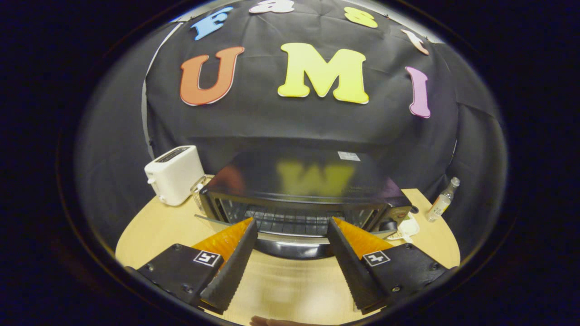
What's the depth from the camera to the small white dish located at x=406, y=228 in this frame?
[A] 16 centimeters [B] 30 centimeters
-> [B] 30 centimeters
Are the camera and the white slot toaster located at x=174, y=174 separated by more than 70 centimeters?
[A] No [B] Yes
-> [A] No
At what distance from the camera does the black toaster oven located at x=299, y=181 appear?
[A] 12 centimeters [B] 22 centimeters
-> [B] 22 centimeters
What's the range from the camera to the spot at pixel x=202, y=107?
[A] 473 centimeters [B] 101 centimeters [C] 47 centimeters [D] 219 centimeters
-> [C] 47 centimeters
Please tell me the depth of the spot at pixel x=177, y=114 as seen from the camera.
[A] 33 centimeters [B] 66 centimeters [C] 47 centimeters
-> [C] 47 centimeters
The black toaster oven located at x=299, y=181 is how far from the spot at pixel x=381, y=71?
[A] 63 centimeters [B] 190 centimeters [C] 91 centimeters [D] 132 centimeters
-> [A] 63 centimeters
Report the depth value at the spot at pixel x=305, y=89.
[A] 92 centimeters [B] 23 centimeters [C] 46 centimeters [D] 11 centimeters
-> [C] 46 centimeters
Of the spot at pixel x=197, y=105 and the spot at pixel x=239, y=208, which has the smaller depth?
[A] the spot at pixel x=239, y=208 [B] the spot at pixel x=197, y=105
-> [A] the spot at pixel x=239, y=208
